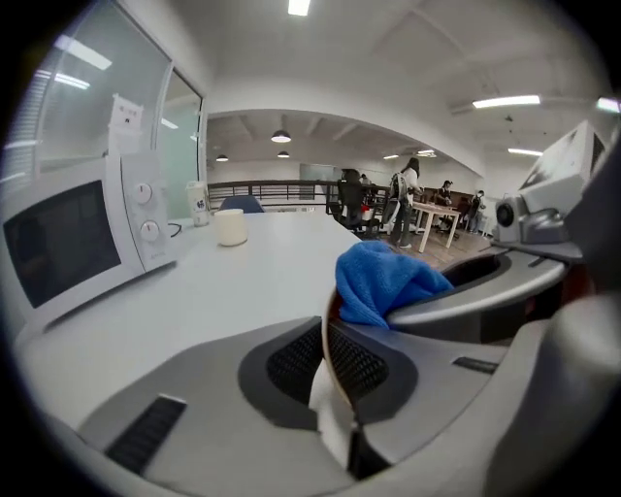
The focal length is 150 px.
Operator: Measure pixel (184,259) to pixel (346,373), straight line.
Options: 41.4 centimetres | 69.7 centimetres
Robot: 41.4 centimetres
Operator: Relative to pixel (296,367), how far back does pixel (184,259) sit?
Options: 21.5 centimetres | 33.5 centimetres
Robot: 21.5 centimetres
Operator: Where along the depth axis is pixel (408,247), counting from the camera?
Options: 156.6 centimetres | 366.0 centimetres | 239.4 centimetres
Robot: 239.4 centimetres
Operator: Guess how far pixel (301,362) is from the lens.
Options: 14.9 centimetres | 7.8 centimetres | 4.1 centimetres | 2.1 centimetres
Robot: 7.8 centimetres
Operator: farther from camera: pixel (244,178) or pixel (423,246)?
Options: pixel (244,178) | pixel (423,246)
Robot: pixel (244,178)
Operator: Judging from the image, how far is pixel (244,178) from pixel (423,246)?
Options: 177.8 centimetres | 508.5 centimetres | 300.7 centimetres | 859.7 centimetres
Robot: 508.5 centimetres
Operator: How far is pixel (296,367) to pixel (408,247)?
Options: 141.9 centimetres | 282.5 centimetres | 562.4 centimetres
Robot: 282.5 centimetres
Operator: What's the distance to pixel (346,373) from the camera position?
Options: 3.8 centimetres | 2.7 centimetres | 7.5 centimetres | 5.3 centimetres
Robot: 7.5 centimetres
